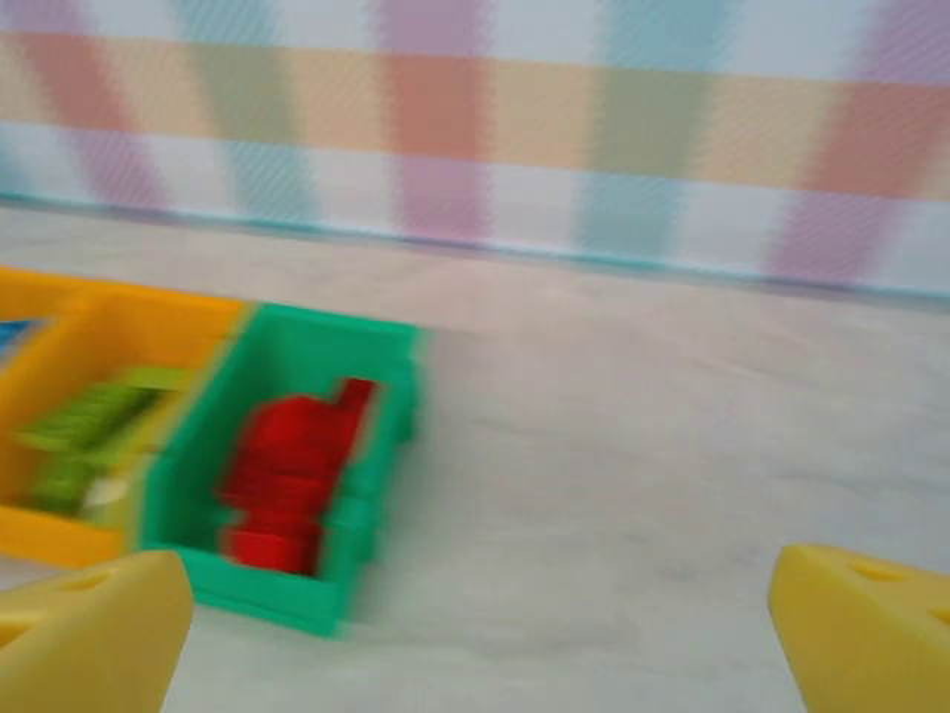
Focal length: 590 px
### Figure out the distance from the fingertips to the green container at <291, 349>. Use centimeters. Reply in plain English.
The gap from the gripper tips to the green container at <291, 349> is around 33.7 cm.

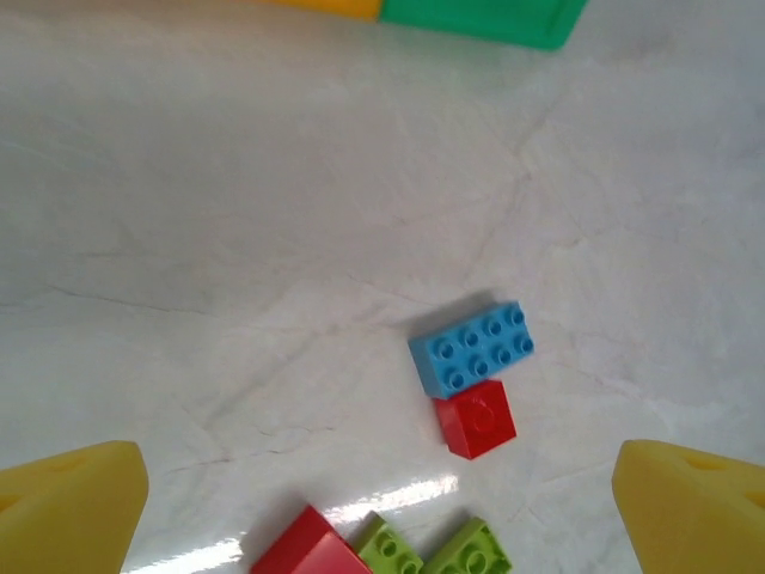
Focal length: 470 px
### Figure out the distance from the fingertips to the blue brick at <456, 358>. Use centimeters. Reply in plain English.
The gap from the gripper tips to the blue brick at <456, 358> is around 15.3 cm.

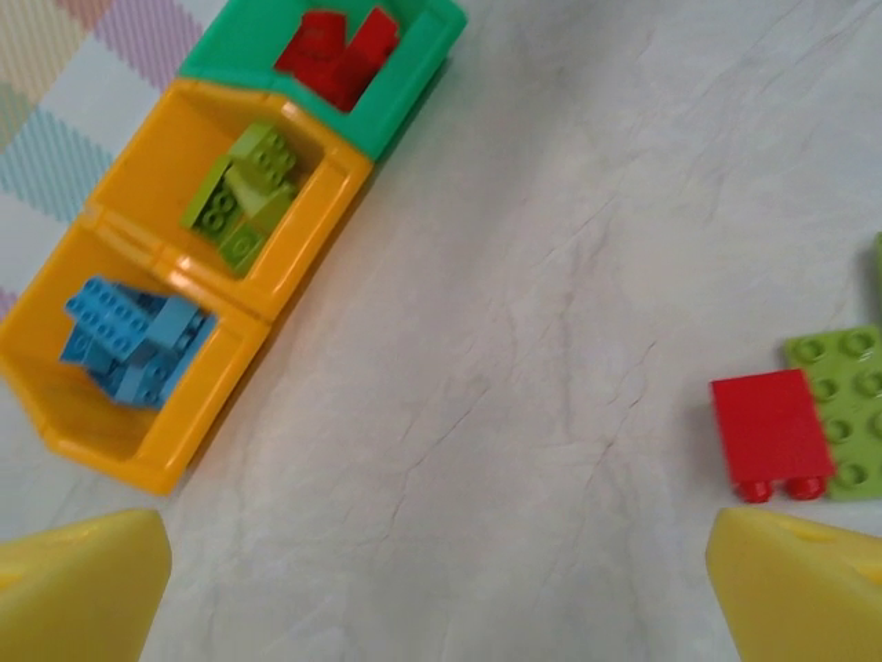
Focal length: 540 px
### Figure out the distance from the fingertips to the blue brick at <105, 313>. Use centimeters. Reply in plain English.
The gap from the gripper tips to the blue brick at <105, 313> is around 33.9 cm.

